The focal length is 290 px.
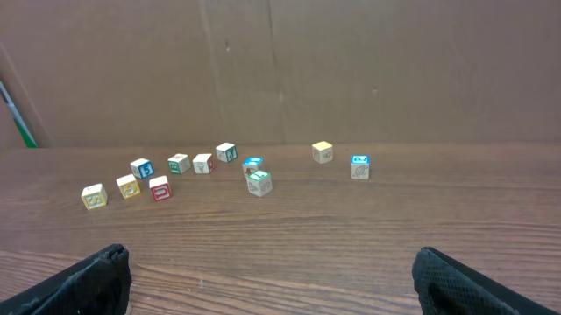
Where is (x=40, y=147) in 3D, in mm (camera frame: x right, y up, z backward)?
(-761, 29, -904)

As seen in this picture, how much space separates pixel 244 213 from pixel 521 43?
530 mm

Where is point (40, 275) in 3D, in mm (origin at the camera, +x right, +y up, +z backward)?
(-306, -154, -364)

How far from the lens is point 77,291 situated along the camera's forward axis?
7.0 cm

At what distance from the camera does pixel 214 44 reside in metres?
0.600

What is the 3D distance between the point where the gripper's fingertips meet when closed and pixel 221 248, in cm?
29.7

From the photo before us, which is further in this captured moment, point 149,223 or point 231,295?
point 149,223

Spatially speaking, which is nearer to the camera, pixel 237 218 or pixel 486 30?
pixel 237 218

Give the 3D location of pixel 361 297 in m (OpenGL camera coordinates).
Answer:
(0.083, -0.141, -0.281)

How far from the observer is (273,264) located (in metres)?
0.334

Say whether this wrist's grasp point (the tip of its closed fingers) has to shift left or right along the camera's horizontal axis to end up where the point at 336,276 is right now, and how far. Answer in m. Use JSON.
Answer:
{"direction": "right", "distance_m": 0.063}

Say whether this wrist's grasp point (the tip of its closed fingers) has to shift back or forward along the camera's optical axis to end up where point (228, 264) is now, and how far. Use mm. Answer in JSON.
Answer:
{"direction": "forward", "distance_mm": 248}

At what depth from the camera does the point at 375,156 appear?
54.9 centimetres

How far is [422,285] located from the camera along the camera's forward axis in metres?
0.090

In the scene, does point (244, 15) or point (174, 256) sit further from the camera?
point (244, 15)

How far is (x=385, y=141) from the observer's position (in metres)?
0.597

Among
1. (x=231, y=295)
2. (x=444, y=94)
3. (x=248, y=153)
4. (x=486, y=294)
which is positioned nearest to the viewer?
(x=486, y=294)

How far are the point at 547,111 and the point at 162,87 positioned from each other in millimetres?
783

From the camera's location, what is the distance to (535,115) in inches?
19.87

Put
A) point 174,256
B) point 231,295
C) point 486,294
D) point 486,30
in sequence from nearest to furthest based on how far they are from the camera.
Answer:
point 486,294 → point 231,295 → point 174,256 → point 486,30

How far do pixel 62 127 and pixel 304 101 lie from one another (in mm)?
759

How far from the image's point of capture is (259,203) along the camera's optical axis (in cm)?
45.2

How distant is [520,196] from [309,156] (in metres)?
0.337

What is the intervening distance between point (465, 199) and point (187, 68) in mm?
592

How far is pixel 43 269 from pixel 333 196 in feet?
1.355

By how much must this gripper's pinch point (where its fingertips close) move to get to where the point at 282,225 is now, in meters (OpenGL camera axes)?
(0.007, -0.062, -0.303)

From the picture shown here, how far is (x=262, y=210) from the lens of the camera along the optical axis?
43.4 cm
